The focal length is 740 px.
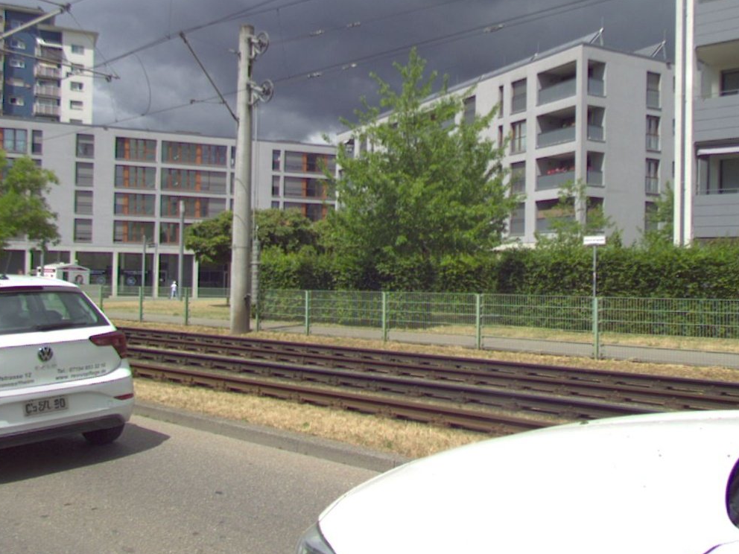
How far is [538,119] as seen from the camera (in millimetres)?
49452

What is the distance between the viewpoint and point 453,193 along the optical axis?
1910 centimetres

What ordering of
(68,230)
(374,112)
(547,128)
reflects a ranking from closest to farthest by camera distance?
(374,112) → (547,128) → (68,230)

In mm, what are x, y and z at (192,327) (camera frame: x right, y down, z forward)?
(-5164, 1413, 21718)

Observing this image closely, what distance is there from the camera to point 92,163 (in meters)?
74.9

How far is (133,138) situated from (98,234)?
1024 centimetres

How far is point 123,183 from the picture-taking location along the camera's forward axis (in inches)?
2999

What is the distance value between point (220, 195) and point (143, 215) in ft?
27.0

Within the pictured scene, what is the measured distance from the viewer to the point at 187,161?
7854 cm

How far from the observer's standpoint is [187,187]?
78543 millimetres

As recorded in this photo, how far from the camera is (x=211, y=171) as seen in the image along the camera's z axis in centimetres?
7927

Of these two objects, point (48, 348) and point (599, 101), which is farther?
point (599, 101)

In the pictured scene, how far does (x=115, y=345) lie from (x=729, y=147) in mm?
19790

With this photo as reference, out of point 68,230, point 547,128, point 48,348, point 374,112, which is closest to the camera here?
point 48,348

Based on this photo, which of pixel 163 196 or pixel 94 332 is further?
pixel 163 196

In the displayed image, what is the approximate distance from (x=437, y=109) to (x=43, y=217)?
29.3 m

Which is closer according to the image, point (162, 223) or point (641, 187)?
point (641, 187)

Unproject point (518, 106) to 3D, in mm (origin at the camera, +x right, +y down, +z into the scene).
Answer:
(10341, -11494, 51199)

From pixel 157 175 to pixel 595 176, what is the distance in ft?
157

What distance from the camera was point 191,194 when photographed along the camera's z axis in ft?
258

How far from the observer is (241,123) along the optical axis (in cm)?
1935

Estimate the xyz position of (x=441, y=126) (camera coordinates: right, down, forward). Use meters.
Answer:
(2.12, -4.32, 21.88)

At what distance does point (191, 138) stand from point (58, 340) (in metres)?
76.2
